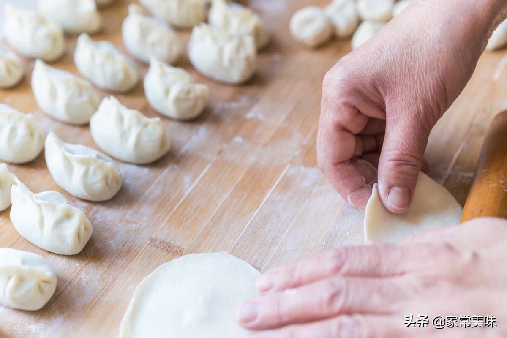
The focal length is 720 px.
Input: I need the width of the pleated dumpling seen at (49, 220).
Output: 3.7 cm, roughly.
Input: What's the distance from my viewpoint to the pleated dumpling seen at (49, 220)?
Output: It's roughly 46.9 cm from the lens.
